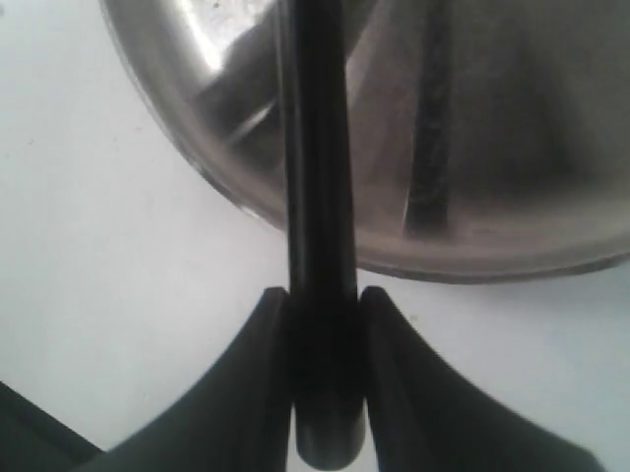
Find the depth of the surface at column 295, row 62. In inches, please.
4.0 in.
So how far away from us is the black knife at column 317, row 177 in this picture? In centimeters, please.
10.3 cm.
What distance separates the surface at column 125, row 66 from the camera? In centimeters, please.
20.7 cm.
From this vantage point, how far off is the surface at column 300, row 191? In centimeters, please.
10.4 cm.
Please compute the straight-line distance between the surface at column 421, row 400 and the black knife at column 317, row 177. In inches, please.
1.9 in.
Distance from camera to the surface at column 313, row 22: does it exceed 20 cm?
No.
